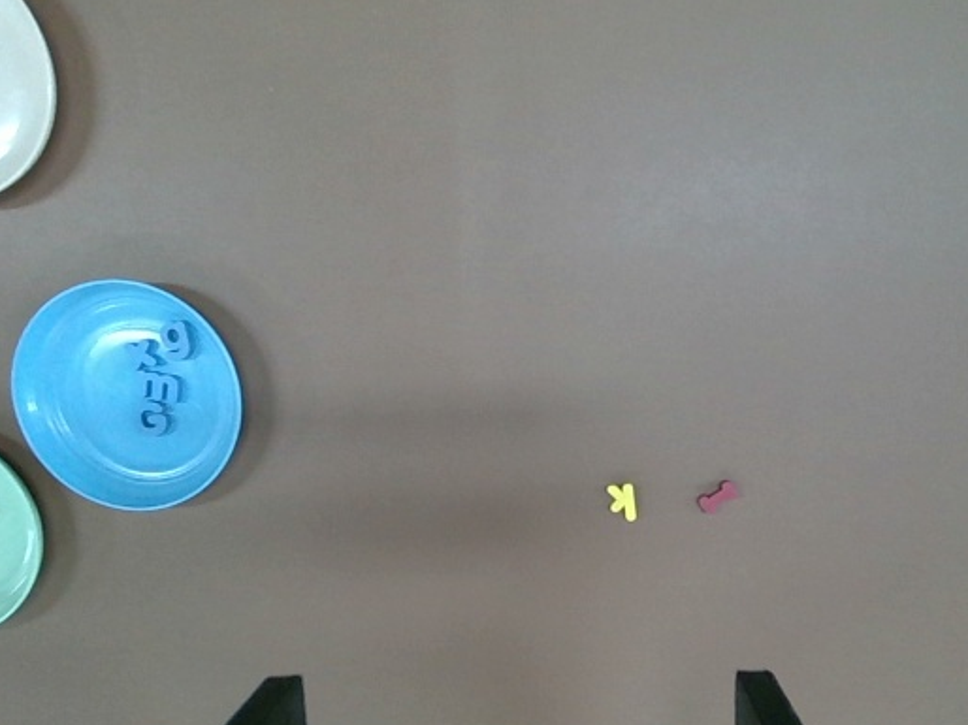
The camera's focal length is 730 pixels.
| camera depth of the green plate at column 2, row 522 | 65.2 cm |
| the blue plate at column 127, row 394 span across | 19.1 cm |
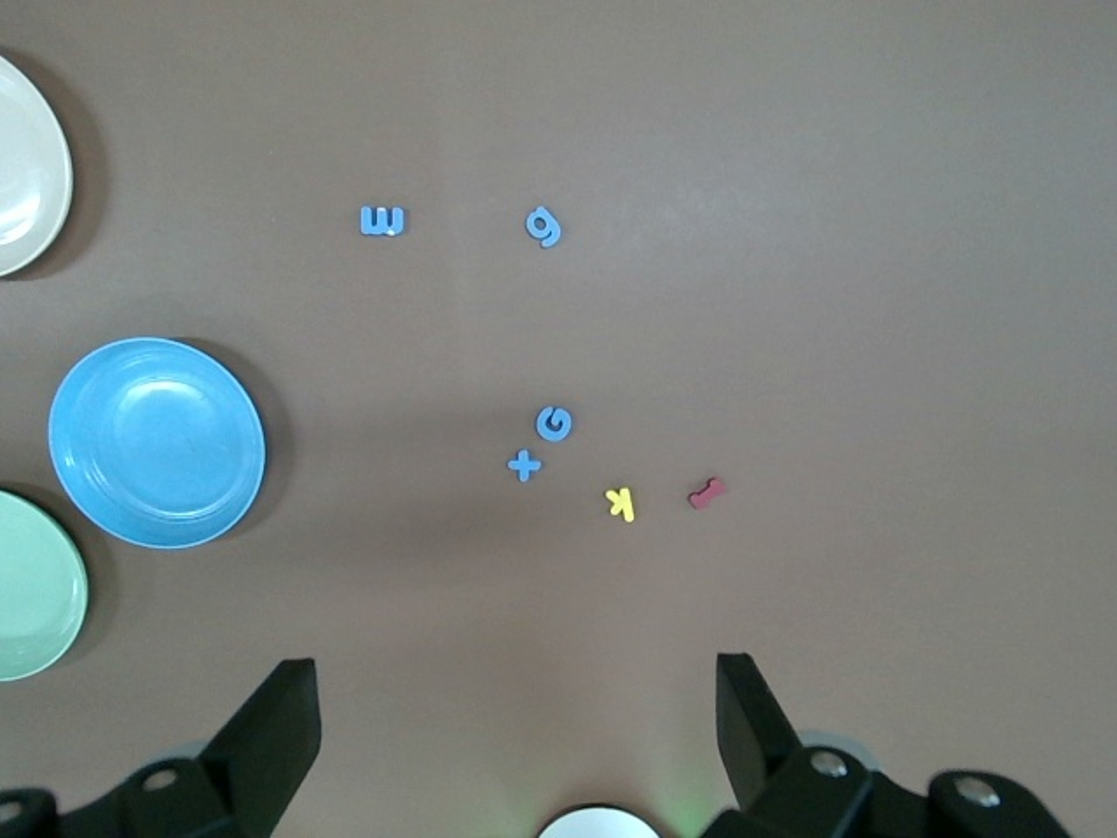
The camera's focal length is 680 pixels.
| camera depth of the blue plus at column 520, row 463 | 63.9 cm |
